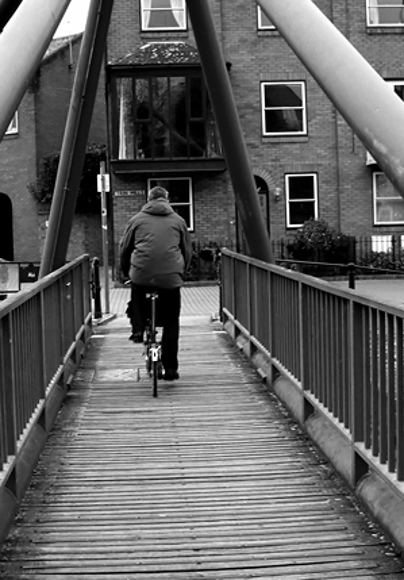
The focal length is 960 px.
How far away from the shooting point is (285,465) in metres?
6.52

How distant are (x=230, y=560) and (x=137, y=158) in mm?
26347

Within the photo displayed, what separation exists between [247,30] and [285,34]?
2580 centimetres

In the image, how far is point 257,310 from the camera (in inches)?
401

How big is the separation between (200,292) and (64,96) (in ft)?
42.5

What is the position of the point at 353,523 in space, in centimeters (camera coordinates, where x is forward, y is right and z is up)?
(531, 82, -128)

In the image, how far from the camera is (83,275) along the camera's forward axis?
12113 mm

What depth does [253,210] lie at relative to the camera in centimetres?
1152

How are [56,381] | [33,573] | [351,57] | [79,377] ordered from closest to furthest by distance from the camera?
[33,573] < [351,57] < [56,381] < [79,377]

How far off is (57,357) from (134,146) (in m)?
22.8

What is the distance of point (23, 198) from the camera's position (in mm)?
35103

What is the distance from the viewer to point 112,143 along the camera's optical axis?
31.1m

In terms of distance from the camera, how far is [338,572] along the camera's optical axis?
15.2 ft

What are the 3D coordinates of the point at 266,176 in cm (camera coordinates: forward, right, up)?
(3164, 213, 374)

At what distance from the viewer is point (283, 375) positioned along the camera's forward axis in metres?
8.42

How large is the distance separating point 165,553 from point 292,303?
10.7 feet

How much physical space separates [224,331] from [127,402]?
5.13m

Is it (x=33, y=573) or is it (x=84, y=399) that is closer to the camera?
(x=33, y=573)

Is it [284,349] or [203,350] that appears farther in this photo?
[203,350]

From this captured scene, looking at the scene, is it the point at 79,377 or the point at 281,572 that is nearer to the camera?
the point at 281,572

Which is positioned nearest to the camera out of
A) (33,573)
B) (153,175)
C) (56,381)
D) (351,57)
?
(33,573)

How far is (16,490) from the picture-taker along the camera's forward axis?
18.2 feet

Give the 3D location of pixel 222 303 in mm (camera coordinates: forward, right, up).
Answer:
(14568, 304, -204)
